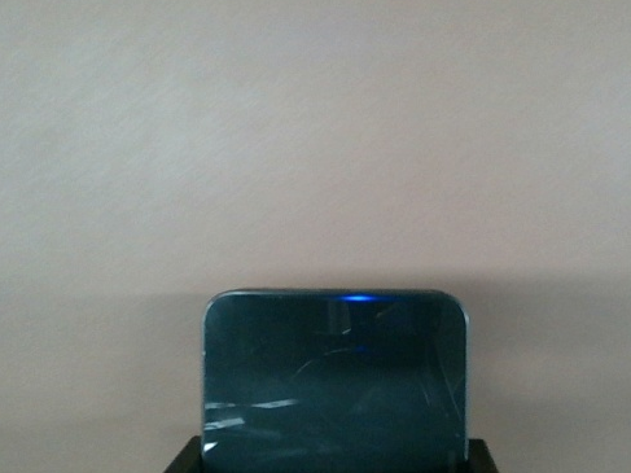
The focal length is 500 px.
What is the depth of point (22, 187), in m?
0.181
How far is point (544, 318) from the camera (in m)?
0.206
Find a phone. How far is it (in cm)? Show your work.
Position in the image: (336, 410)
Endpoints: (202, 436), (465, 436)
Size in the image = 465 - 202 = 263 px
Physical size ≈ 7.0 cm
Depth = focal length · physical size / size in the image = 500 · 7.0 / 263 = 13.3 cm
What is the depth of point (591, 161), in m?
0.201
